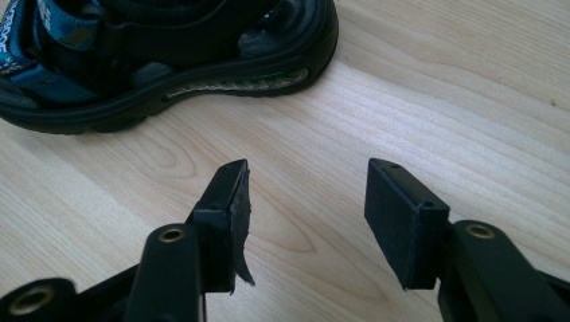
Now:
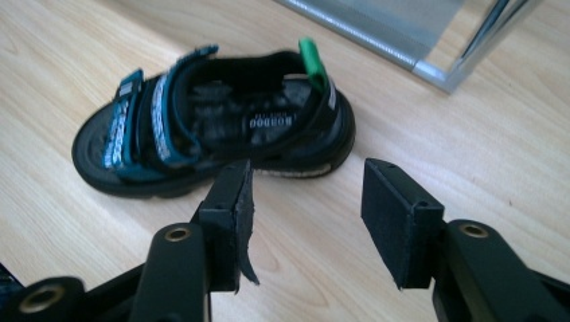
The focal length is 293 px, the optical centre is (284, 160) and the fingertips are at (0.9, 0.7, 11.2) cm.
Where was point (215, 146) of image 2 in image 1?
[133, 23]
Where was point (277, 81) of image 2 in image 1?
out of view
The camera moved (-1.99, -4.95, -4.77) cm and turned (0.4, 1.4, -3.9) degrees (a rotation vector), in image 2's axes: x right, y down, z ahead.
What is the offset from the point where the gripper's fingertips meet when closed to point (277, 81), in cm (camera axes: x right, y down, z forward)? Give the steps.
In image 1: out of view, so can't triangulate
Depth by eye ≈ 19.5 cm
Right of the camera = (x − centre x) × depth ÷ focal length = (277 − 284) × 19.5 ÷ 293 = -0.5 cm
Down from the camera = (y − centre y) × depth ÷ focal length = (81 − 160) × 19.5 ÷ 293 = -5.3 cm
Offset = (right, down, depth) − fingertips = (-0.5, -5.3, 19.5) − (0.9, 0.7, 11.2) = (-1.4, -6.0, 8.3) cm
Between the fingers? no
